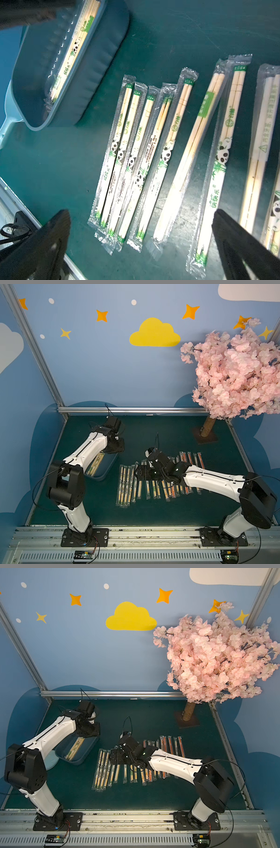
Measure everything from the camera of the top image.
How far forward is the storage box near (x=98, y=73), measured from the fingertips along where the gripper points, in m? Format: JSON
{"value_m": 0.202}
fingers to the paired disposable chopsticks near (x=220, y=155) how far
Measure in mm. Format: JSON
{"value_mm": 120}
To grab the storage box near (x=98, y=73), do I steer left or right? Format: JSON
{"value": "left"}
